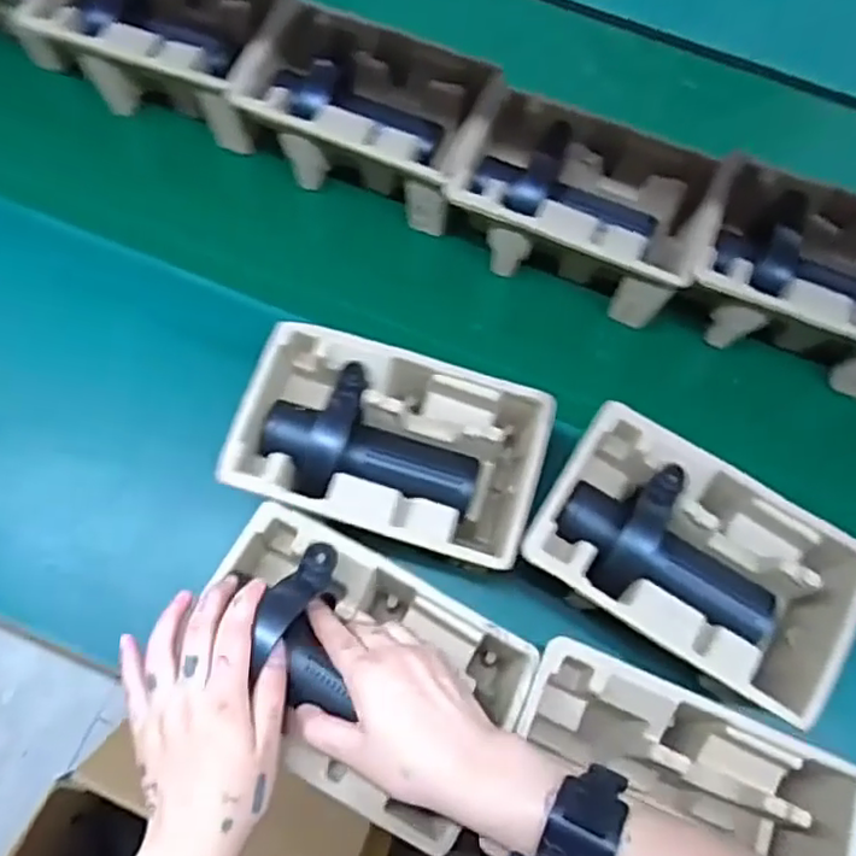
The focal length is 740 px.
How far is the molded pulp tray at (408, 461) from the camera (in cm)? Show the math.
Edges: (242, 397), (537, 487)
Real size ~ 25.0 cm
Size in the image = sqrt((537 - 242)**2 + (487 - 397)**2) = 308 px
Depth = focal length * real size / size in the image = 740 * 25.0 / 308 = 60.1 cm
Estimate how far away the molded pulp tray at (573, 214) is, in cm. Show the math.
Edges: (461, 171), (695, 263)
Real size ~ 23.8 cm
Size in the image = sqrt((695 - 461)**2 + (263 - 171)**2) = 251 px
Depth = focal length * real size / size in the image = 740 * 23.8 / 251 = 70.2 cm
